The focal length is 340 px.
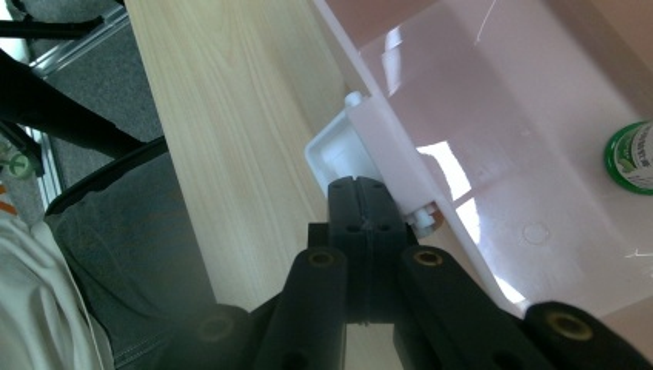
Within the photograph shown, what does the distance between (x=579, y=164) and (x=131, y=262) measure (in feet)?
1.211

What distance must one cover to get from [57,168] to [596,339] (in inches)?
60.25

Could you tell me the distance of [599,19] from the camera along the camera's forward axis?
0.628 feet

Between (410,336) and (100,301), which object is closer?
(410,336)

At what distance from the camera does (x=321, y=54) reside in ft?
0.769

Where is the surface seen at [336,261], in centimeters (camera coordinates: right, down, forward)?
(0.2, 1.7, 7.3)

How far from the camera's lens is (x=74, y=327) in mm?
286

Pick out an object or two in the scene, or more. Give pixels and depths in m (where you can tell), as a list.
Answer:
- white latch [339, 158]
- green-capped bottle [633, 156]: 0.163 m

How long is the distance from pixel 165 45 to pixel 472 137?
0.245 metres

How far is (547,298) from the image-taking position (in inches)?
7.17

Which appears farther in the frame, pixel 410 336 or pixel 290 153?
pixel 290 153

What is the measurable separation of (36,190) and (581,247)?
5.178ft

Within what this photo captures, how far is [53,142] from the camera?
1217 millimetres

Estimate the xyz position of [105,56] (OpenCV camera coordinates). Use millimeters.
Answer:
(-749, -437, 1130)

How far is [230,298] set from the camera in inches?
8.86

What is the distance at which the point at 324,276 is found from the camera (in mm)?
68

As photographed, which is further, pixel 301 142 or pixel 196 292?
pixel 196 292

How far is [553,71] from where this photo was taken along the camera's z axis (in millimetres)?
194
